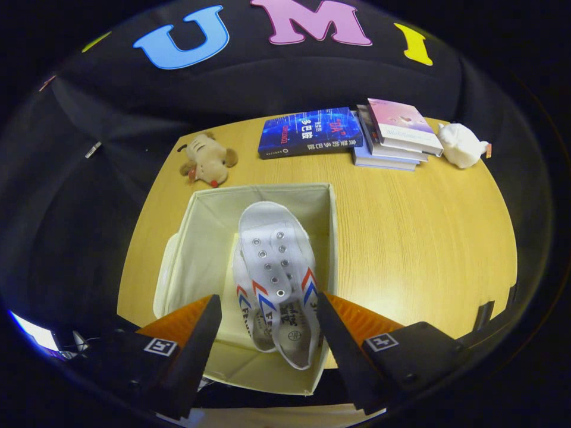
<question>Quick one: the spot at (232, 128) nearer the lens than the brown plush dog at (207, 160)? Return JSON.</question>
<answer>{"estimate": false}</answer>
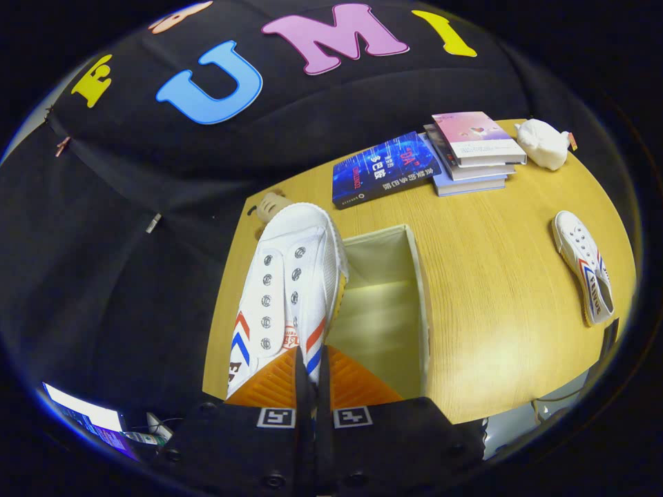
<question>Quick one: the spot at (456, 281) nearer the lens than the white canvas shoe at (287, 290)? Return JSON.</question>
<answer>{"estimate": false}</answer>
